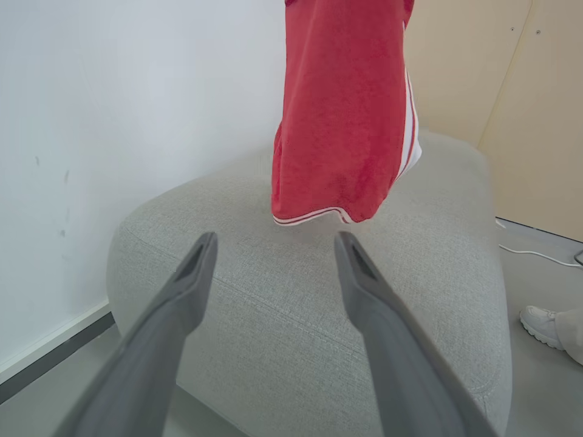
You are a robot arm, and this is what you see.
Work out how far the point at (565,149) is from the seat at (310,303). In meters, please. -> approximately 1.239 meters
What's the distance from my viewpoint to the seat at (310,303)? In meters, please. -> approximately 0.320 meters
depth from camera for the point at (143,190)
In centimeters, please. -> approximately 59.0 centimeters
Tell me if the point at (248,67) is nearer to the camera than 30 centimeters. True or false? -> false
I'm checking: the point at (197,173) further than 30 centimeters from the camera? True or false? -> true
